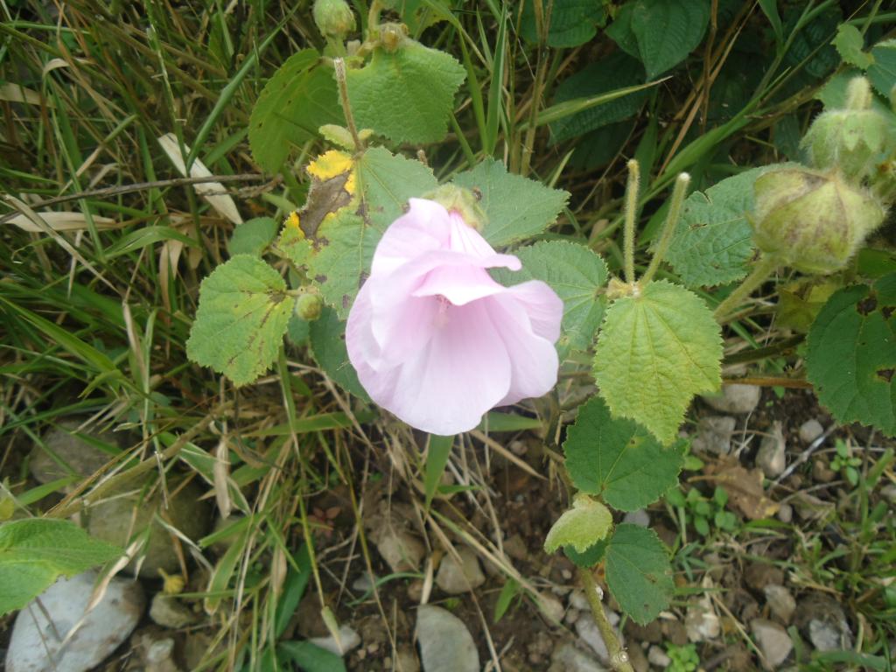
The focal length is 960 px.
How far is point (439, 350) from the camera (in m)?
0.351
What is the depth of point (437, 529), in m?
0.547
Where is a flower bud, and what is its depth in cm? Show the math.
Pixel: (812, 218)
Edges: (754, 211), (876, 227)
Apparent size = sqrt((876 - 754)^2 + (227 - 211)^2) = 123 px
Physical size: about 4.0 cm
Distance = focal length * physical size / apparent size = 960 * 4.0 / 123 = 31.2 cm
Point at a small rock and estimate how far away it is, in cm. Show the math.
Pixel: (147, 509)
Edges: (87, 532), (208, 517)
Apparent size = sqrt((208 - 87)^2 + (532 - 517)^2) = 122 px
Physical size: about 7.1 cm
Distance = focal length * physical size / apparent size = 960 * 7.1 / 122 = 55.9 cm
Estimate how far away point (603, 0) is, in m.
0.496
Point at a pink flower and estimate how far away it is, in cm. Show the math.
Pixel: (448, 325)
Edges: (387, 230), (501, 404)
Apparent size = sqrt((501 - 387)^2 + (404 - 230)^2) = 208 px
Physical size: about 7.1 cm
Distance = focal length * physical size / apparent size = 960 * 7.1 / 208 = 32.8 cm
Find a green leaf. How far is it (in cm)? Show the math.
Pixel: (657, 356)
Edges: (642, 423), (671, 284)
Apparent size = sqrt((671 - 642)^2 + (423 - 284)^2) = 142 px
Physical size: about 5.1 cm
Distance = focal length * physical size / apparent size = 960 * 5.1 / 142 = 34.5 cm
